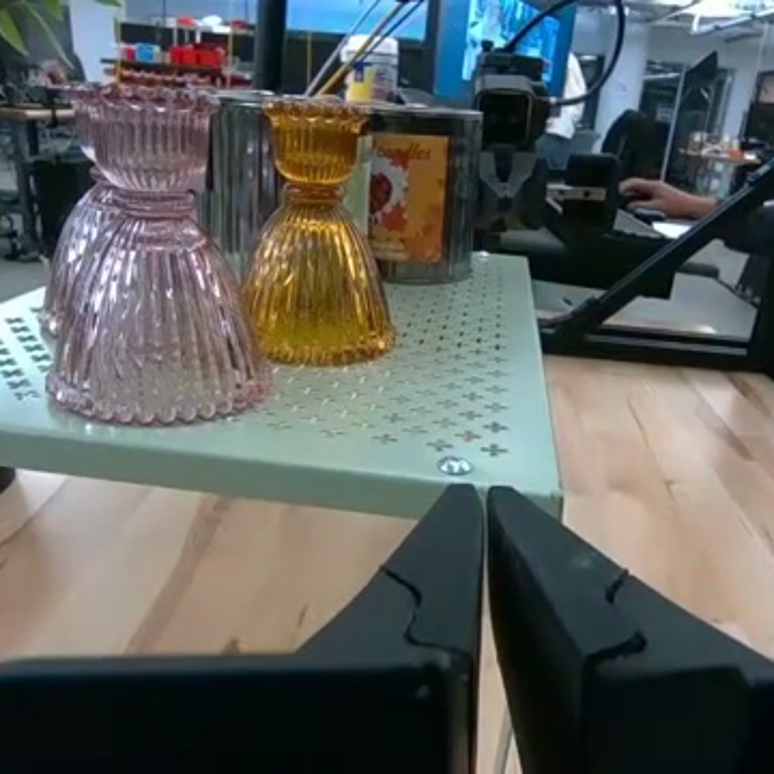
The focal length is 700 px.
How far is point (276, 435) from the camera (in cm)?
19.7
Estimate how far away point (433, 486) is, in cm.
18.1
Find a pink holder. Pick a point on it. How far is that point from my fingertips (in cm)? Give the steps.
Where the fingertips would meet: at (489, 514), depth ≈ 11.0 cm
Pink holder: at (153, 271), depth ≈ 20.5 cm
Forward = object depth - fingertip depth = 20.5 - 11.0 = 9.5 cm
Right of the fingertips ≈ -9.0 cm
Down from the fingertips ≈ -5.5 cm
Distance = sqrt(forward^2 + right^2 + down^2) = sqrt(9.5^2 + (-9.0)^2 + (-5.5)^2) = 14.2 cm
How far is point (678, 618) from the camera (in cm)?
6.6
